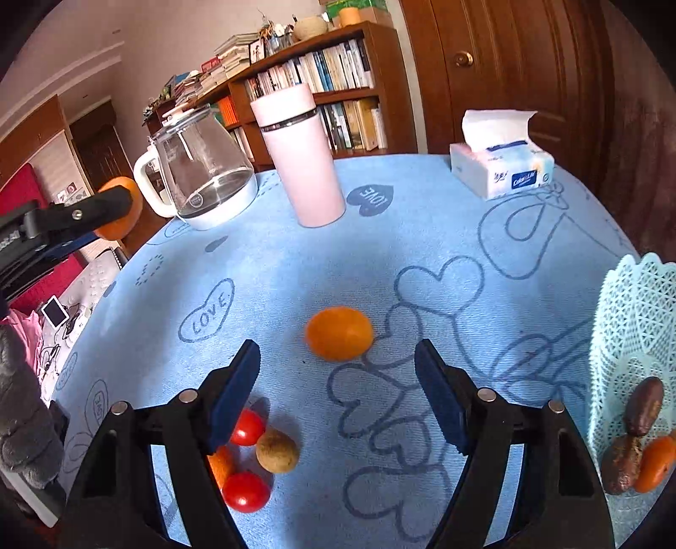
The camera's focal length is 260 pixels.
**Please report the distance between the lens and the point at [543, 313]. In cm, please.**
14.8 cm

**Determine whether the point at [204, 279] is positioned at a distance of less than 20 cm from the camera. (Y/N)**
N

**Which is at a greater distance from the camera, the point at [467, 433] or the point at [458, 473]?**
the point at [458, 473]

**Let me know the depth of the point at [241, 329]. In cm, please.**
21.6 cm

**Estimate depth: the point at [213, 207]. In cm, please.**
35.3 cm

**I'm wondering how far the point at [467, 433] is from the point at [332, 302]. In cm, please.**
16.0 cm

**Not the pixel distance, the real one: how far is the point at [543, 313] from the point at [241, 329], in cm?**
24.9 cm

